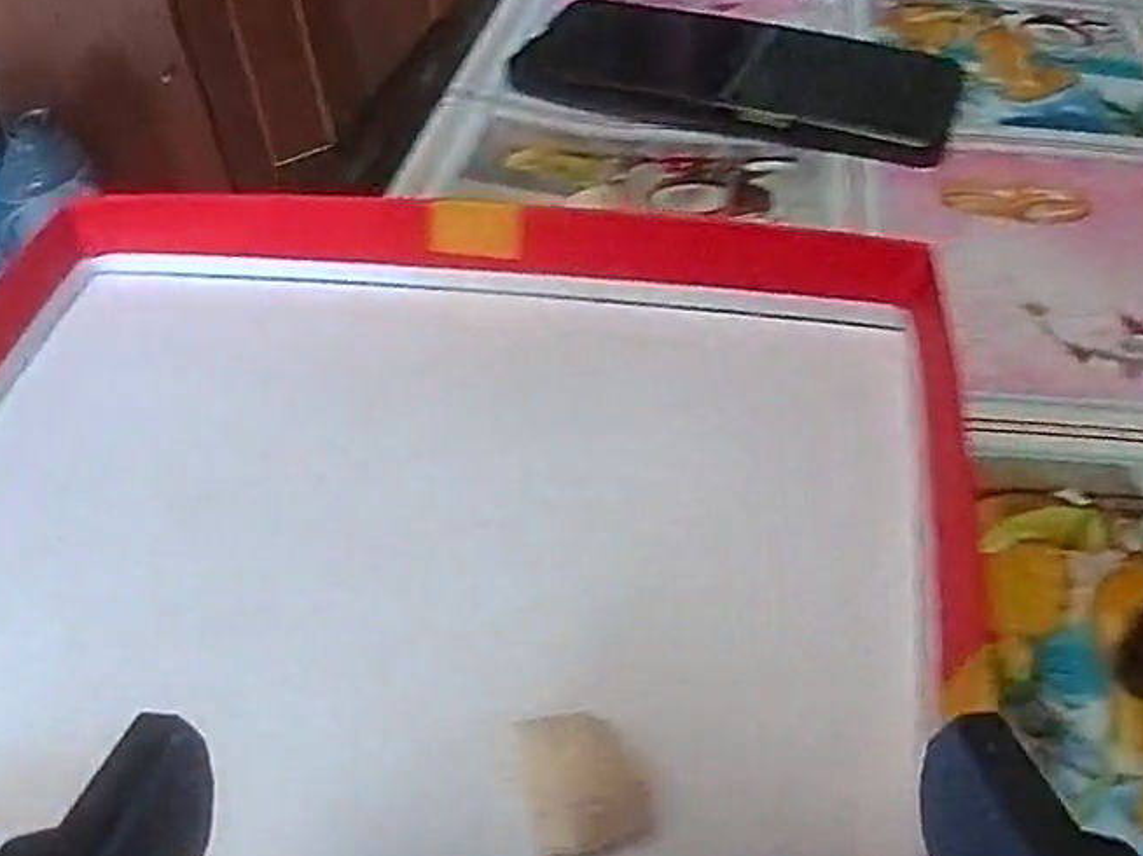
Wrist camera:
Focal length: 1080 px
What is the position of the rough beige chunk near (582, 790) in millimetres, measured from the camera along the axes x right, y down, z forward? (4, 62, 182)
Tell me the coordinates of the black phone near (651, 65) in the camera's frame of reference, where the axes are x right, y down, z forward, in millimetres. (34, -143, 393)
